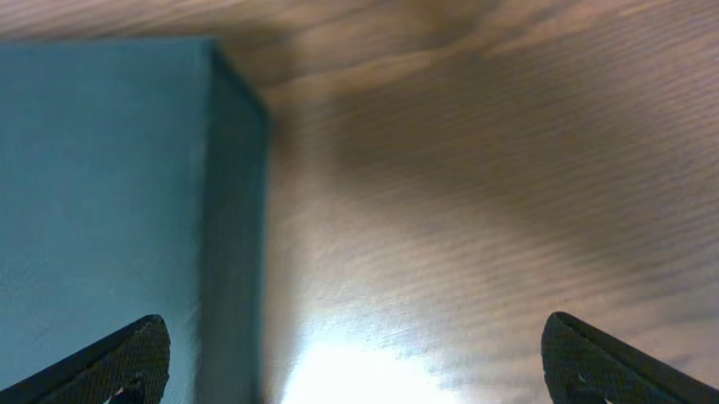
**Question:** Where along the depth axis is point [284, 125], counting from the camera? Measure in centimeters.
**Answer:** 22.1 centimeters

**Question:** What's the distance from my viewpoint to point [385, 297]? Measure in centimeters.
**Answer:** 20.8 centimeters

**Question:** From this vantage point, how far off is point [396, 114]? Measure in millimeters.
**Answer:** 218 millimeters

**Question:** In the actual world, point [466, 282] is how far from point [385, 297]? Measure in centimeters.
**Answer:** 4.4 centimeters

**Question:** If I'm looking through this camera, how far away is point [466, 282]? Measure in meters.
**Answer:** 0.206 meters

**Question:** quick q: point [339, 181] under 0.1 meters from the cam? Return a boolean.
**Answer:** False

